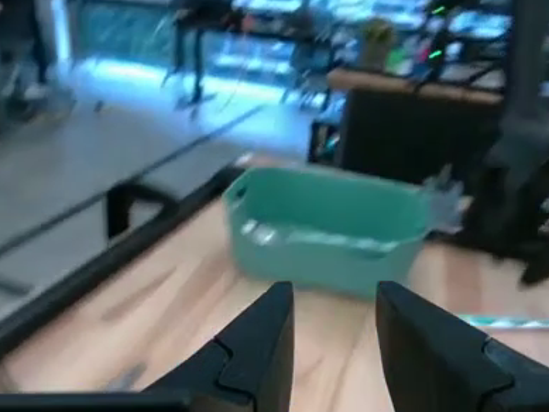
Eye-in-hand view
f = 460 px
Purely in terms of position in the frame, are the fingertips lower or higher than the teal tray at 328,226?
lower

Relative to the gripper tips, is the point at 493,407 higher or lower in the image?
lower

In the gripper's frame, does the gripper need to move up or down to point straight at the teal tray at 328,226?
down

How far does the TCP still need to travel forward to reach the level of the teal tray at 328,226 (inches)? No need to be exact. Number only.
16

